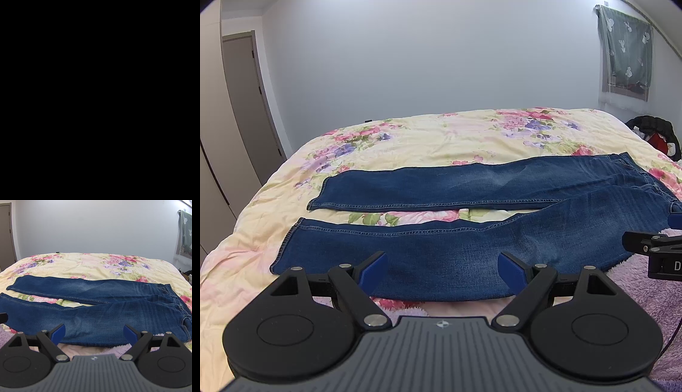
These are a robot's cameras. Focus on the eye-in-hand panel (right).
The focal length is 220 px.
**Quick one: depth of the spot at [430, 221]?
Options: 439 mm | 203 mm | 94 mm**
439 mm

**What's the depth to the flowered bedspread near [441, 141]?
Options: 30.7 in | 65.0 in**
30.7 in

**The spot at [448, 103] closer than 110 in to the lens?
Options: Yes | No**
Yes

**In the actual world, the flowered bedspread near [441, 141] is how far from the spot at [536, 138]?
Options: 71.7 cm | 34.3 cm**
34.3 cm

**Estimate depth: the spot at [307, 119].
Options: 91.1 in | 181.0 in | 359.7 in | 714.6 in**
91.1 in

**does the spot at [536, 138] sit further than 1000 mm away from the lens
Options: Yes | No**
No

